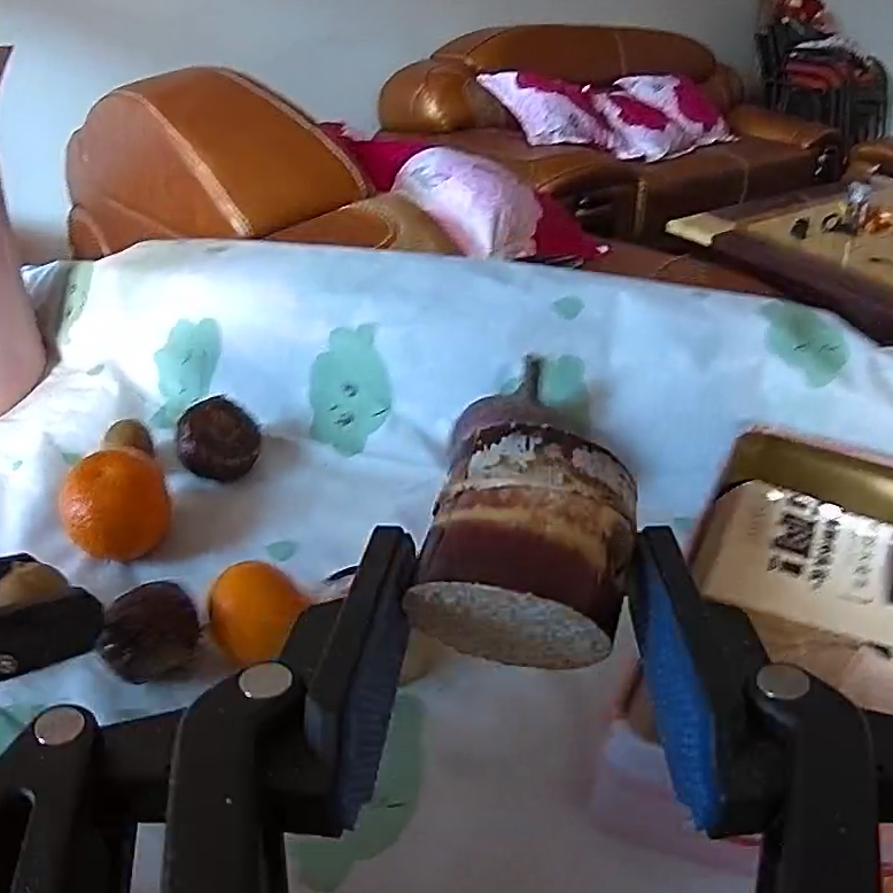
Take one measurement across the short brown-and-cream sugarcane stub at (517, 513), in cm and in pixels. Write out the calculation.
True size ≈ 3.1 cm
Edge pixels: (439, 491), (632, 546)
Size in pixels = √((632 - 439)² + (546 - 491)²) = 201 px
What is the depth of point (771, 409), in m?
0.282
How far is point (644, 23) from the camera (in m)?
3.353
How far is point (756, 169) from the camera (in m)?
2.735
